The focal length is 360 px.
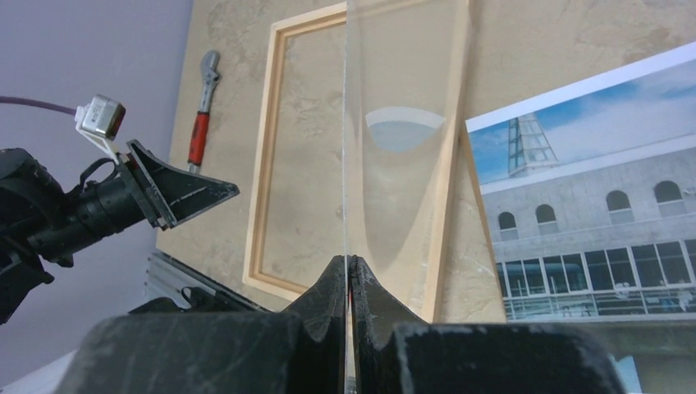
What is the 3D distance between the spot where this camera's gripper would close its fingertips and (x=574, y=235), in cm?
28.2

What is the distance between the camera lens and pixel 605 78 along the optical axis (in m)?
0.328

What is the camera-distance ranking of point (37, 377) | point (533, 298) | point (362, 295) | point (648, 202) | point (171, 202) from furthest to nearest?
point (37, 377), point (171, 202), point (533, 298), point (648, 202), point (362, 295)

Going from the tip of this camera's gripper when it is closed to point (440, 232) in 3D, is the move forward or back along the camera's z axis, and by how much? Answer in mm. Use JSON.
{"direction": "forward", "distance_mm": 255}

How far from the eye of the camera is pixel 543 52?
36.3 centimetres

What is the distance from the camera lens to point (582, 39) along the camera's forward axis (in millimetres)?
343

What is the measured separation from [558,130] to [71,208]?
0.506 meters

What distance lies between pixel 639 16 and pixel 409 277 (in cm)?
34.1

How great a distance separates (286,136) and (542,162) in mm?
377

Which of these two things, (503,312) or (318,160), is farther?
(318,160)

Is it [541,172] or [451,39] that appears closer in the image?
[541,172]

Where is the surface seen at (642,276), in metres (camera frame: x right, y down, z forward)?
(0.249, 0.064, 0.305)

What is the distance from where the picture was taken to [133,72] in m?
0.727

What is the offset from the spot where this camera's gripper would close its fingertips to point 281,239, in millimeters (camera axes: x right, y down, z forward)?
(-114, 34, 423)

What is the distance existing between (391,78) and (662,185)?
12.04 inches

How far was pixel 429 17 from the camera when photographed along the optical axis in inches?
17.10

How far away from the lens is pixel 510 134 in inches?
14.69

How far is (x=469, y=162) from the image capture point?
399 millimetres

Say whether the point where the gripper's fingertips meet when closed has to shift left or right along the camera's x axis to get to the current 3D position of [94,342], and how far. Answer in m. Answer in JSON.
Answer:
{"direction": "left", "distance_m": 0.022}

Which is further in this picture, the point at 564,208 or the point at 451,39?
the point at 451,39

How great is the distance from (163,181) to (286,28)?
0.342 m

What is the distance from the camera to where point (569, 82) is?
34.8cm

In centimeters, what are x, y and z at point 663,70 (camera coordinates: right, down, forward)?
(26.7, -11.4, 30.4)

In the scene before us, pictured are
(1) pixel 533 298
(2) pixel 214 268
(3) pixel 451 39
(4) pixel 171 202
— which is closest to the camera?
(1) pixel 533 298

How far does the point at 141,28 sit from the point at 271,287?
60.0 cm

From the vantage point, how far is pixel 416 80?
44.1 cm

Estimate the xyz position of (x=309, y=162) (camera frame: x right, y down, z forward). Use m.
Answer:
(-0.068, -0.059, 0.545)
